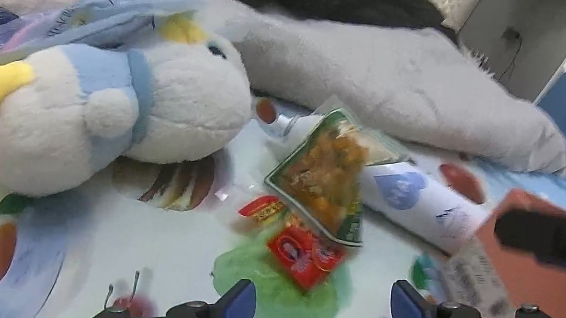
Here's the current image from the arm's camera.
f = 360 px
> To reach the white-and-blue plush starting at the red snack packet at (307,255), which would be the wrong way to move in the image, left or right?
right
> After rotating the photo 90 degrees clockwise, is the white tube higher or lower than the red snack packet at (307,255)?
lower
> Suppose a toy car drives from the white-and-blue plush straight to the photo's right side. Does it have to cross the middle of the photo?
yes
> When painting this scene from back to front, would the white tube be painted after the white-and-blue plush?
no
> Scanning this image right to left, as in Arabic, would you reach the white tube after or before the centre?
before
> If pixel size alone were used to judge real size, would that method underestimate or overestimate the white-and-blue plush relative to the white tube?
overestimate
